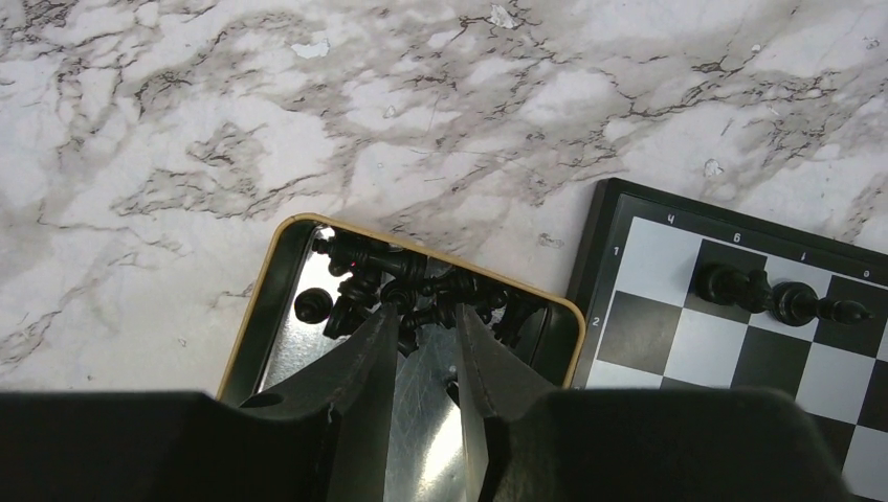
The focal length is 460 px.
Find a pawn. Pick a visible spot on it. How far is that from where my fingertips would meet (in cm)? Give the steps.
Where the fingertips would meet: pixel (426, 313), depth ≈ 14.9 cm
Pawn: pixel (312, 305), depth ≈ 19.4 cm
Forward = object depth − fingertip depth = 19.4 − 14.9 = 4.5 cm
Right of the fingertips ≈ -5.1 cm
Down from the fingertips ≈ 0.2 cm
Straight-line distance = √(forward² + right² + down²) = √(4.5² + (-5.1)² + 0.2²) = 6.8 cm
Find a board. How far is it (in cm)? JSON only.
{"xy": [670, 340], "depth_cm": 19.9}
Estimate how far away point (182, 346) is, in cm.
20.3
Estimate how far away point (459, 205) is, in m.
0.21
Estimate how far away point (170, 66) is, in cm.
19.7
